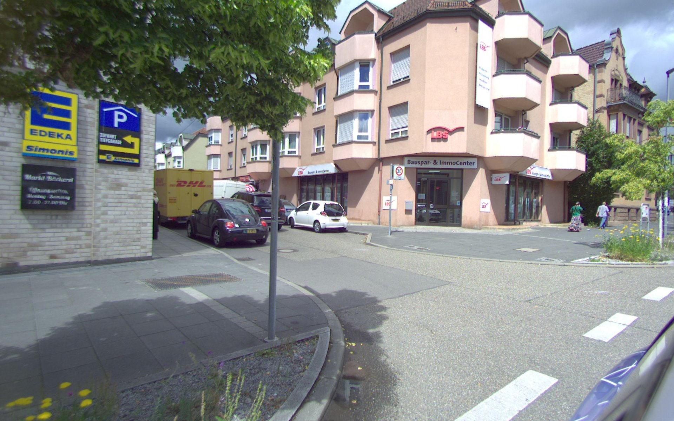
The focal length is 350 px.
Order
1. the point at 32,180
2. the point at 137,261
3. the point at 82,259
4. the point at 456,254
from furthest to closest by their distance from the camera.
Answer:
the point at 456,254 → the point at 137,261 → the point at 82,259 → the point at 32,180

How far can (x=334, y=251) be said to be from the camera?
1071cm

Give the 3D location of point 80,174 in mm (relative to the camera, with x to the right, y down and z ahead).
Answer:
(-5060, -611, 6989)

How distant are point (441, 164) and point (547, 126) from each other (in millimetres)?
9142

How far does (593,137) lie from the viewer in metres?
22.7

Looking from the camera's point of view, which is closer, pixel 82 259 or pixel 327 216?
pixel 82 259

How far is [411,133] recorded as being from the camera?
56.5ft

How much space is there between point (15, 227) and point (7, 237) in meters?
0.19

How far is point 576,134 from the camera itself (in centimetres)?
2606

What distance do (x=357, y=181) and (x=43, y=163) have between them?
15.8 metres

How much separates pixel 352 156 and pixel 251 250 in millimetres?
10269

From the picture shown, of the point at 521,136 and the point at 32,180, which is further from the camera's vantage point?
the point at 521,136

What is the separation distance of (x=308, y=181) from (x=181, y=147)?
3407cm

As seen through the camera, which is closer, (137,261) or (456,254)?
(137,261)

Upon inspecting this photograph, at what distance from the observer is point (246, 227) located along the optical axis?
11023 mm

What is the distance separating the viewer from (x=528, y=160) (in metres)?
17.6

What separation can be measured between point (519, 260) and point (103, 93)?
1000 centimetres

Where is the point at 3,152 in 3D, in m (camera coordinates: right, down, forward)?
(-5.82, -0.91, 6.17)

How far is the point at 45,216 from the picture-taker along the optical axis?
6603mm

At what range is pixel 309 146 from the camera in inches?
967

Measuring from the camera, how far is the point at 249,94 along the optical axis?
2.14 metres

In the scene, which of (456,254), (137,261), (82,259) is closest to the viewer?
(82,259)

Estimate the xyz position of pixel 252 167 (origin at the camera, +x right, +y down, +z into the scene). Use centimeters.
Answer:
(-677, -323, 2969)
